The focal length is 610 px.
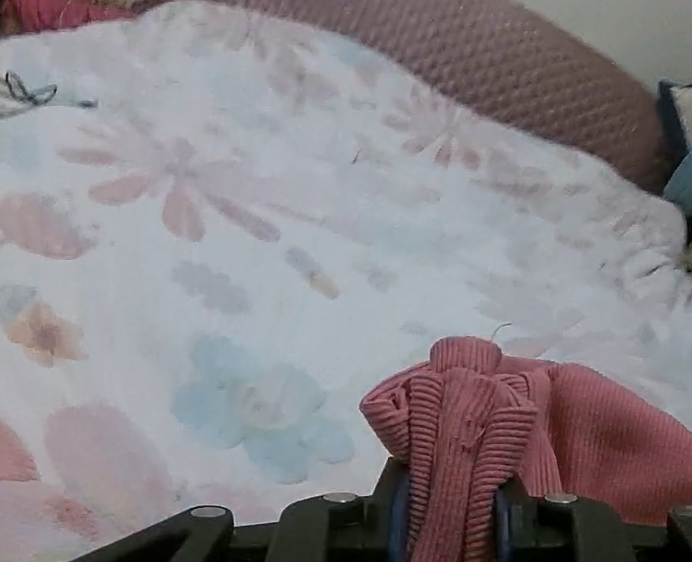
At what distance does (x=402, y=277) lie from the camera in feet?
2.678

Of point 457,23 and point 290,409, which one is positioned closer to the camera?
point 290,409

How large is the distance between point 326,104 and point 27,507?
1.309 metres

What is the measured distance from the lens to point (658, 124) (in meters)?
1.860

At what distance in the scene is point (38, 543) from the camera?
27.8 cm

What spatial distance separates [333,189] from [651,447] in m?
0.867

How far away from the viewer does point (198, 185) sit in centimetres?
79.7

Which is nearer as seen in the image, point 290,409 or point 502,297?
point 290,409

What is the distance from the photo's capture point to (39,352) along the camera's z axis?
0.414 m

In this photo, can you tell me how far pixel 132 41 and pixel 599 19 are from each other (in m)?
1.589

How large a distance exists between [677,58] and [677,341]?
1.400 metres

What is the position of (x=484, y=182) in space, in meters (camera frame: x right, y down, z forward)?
(0.345, -0.253, 1.494)

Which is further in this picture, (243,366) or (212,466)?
(243,366)

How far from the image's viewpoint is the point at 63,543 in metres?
0.284

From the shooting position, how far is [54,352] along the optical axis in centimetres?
42.3

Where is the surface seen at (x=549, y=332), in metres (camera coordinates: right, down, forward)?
(0.300, 0.075, 0.856)

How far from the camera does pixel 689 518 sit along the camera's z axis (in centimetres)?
8.3

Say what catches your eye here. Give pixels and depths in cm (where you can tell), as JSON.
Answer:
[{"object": "pink ribbed garment", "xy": [656, 445]}, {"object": "floral bedspread", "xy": [146, 243], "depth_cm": 61.8}, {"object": "mauve pillow", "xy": [421, 32], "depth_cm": 180.9}]
